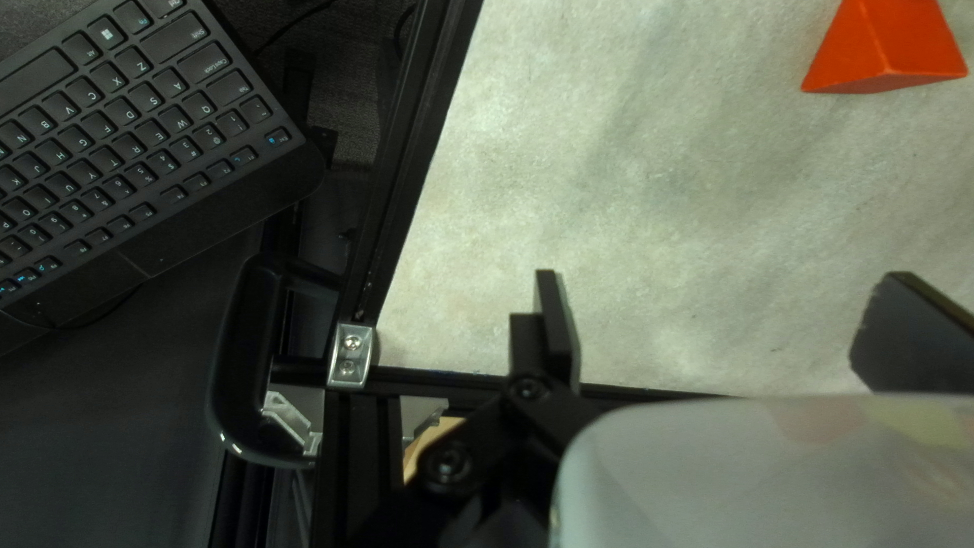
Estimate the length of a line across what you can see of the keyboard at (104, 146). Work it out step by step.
True size ≈ 18.3 cm
Edges: (45, 34), (168, 268)
Size in pixels = sqrt((168 - 45)^2 + (268 - 34)^2) = 264 px
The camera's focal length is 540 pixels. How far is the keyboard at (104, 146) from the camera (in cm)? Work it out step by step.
Depth = focal length * true size / size in pixels = 540 * 18.3 / 264 = 37.4 cm
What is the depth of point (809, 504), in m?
0.07
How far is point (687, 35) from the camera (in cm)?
21.5
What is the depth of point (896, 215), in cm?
30.9
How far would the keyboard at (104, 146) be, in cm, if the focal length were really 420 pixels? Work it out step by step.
Depth = focal length * true size / size in pixels = 420 * 18.3 / 264 = 29.1 cm
